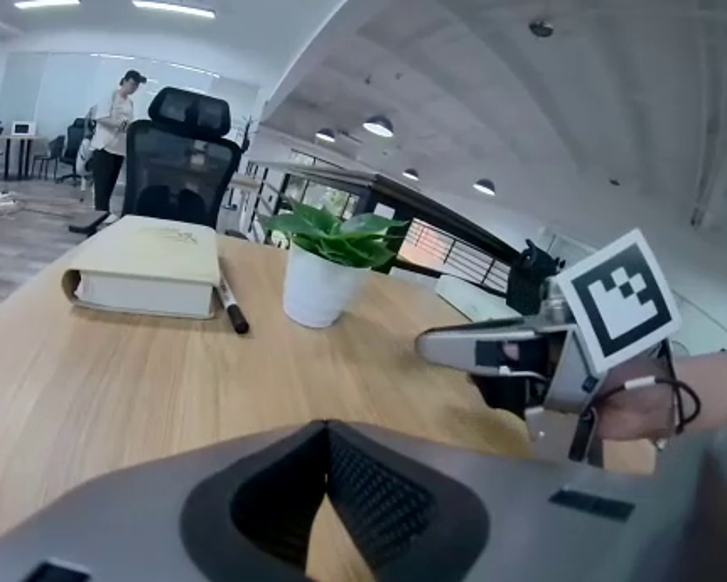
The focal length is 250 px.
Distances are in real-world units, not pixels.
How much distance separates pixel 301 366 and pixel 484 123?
6086mm

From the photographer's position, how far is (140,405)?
0.128 metres

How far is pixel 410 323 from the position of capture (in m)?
0.493

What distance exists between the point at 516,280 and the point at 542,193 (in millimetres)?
5709

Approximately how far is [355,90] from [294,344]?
6.197 m

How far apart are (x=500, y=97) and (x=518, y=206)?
2.763m

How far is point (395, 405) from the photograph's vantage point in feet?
0.844

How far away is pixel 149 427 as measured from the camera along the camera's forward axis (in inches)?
4.70

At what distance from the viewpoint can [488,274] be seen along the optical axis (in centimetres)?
626.8

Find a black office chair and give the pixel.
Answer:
[183,149]

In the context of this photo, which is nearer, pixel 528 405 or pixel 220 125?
pixel 528 405

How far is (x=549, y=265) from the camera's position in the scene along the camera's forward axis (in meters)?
1.175

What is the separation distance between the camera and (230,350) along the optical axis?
0.735 ft

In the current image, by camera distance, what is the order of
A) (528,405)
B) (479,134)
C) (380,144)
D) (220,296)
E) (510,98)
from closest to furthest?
(528,405)
(220,296)
(510,98)
(479,134)
(380,144)

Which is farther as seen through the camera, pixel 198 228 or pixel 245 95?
pixel 245 95

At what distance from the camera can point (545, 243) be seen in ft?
17.497

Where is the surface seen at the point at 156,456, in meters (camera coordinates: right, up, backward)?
(-0.123, -0.104, -0.107)

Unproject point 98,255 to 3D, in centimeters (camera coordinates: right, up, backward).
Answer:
(-27.2, 4.0, -17.8)
